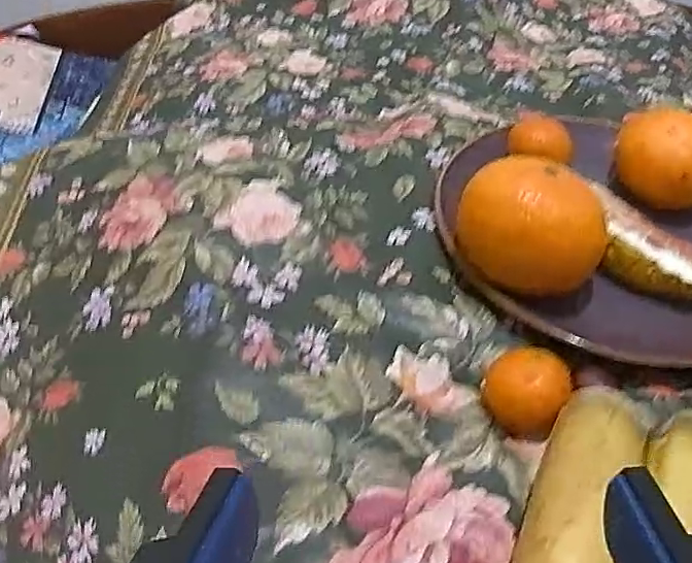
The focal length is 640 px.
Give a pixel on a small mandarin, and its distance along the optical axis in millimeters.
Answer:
(539, 137), 329 millimeters

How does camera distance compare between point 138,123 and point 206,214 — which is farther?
point 138,123

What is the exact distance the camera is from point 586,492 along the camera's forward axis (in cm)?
17.4

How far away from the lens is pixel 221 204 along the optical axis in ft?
1.022

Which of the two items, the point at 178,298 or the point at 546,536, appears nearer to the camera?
the point at 546,536

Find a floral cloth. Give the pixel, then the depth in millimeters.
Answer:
(145, 310), 272 millimeters

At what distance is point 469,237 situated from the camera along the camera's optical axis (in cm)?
26.2

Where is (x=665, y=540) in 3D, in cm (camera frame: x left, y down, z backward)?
(-4.8, 3.9, -8.1)

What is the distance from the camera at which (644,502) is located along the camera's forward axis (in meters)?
0.092

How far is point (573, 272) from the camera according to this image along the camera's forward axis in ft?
0.819

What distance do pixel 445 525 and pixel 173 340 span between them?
12.9 centimetres

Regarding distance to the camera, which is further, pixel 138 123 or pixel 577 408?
pixel 138 123

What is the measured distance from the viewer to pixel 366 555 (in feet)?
0.613

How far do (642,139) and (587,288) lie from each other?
0.098m

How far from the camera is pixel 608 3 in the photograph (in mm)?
622

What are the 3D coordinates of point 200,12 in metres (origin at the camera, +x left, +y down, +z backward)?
(0.167, -0.294, -0.644)

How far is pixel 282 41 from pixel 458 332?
406mm

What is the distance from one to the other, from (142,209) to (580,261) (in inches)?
8.56

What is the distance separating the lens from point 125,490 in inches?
8.04
